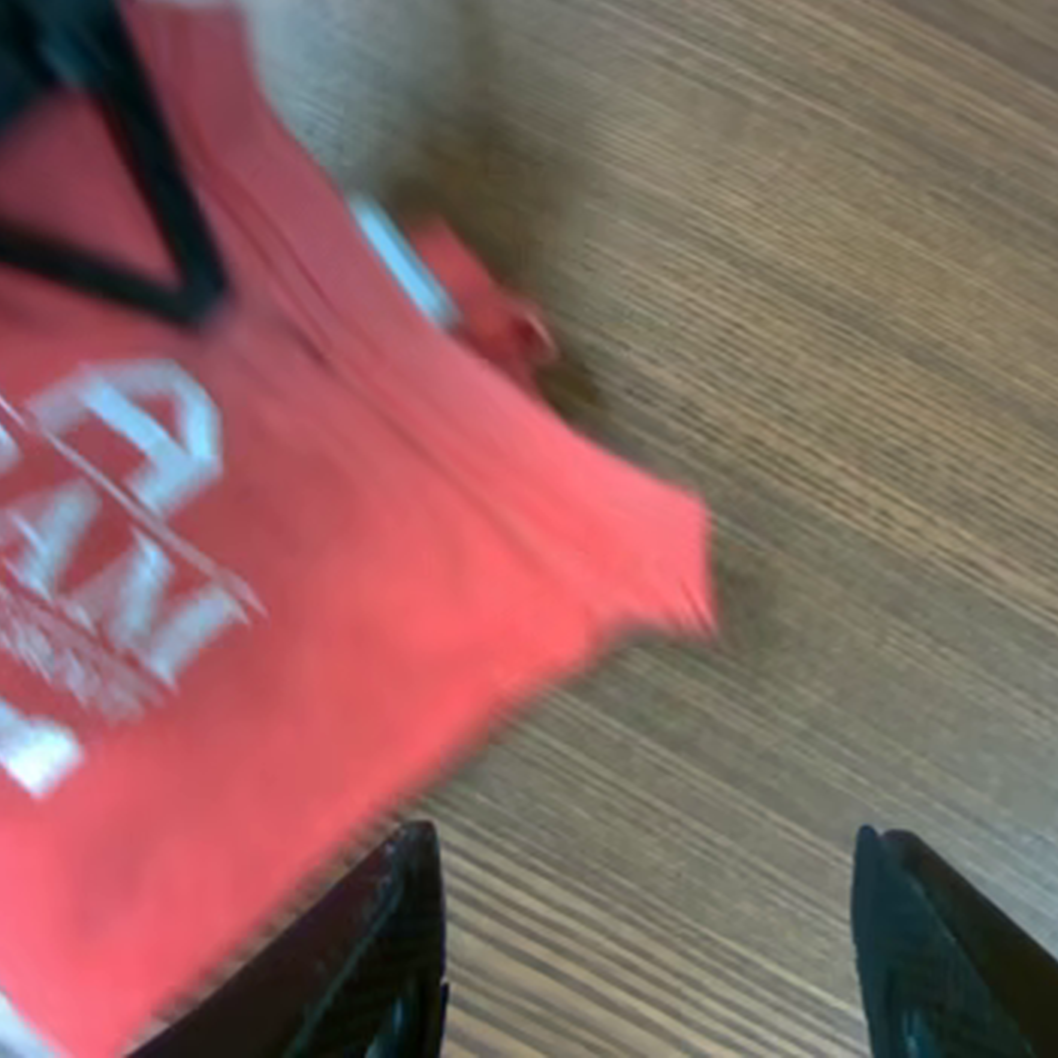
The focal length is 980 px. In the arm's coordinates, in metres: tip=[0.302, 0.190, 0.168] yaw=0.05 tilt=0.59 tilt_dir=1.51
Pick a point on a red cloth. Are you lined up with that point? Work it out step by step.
Red cloth: pixel (155, 574)
Going straight down, the gripper lands at: (628, 736)
Offset right in the image ≈ -0.124 m
Offset up in the image ≈ 0.042 m
Image right, in the arm's axes = (cos(yaw), sin(yaw)) = (cos(0.05), sin(0.05)) = (0.999, 0.050)
Image up, in the arm's axes = (-sin(yaw), cos(yaw)) = (-0.050, 0.999)
Move = offset right · image right + offset up · image up = -0.124 · (0.999, 0.050) + 0.042 · (-0.050, 0.999) = (-0.126, 0.036) m
Goal = tip + move = (0.302, 0.190) + (-0.126, 0.036) = (0.176, 0.226) m
Length of the move = √((-0.126)² + 0.036²) = 0.131 m
Lined up (within 0.02 m)? 0.131 ≥ 0.02, so no
